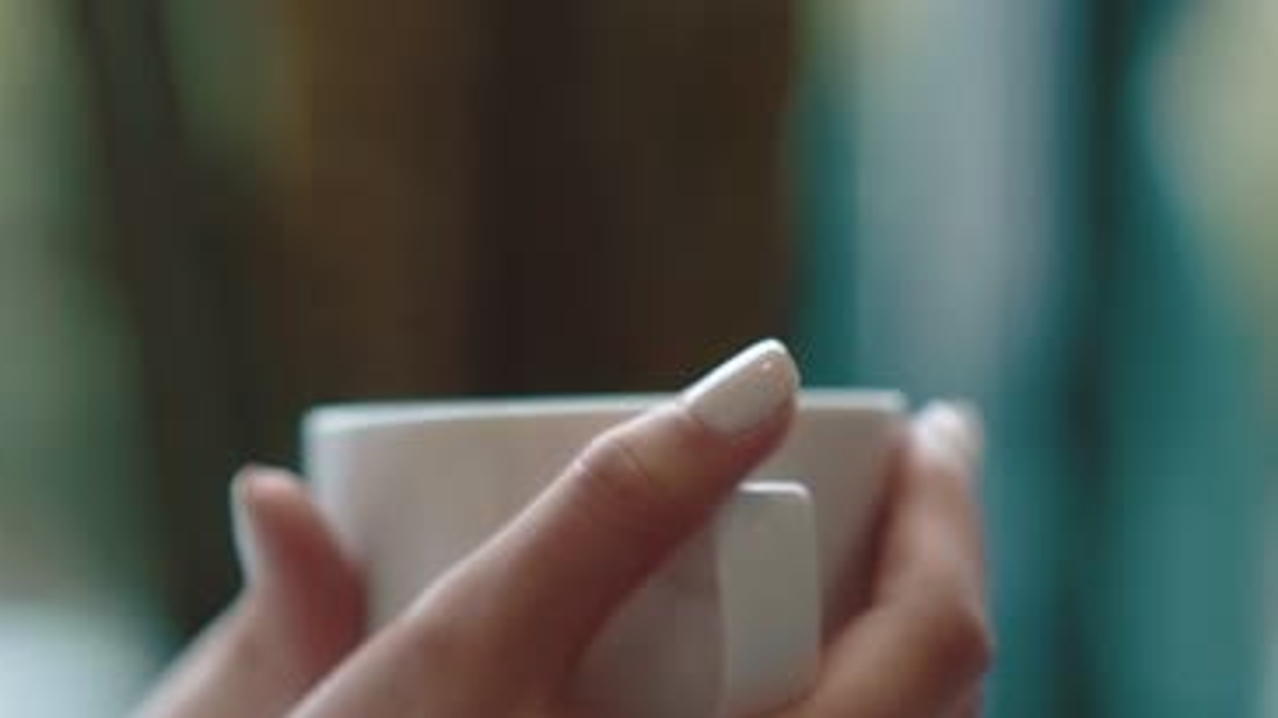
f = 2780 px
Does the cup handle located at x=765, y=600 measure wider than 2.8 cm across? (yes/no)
No.
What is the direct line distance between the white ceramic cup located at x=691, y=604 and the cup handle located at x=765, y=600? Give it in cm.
1.1 cm.
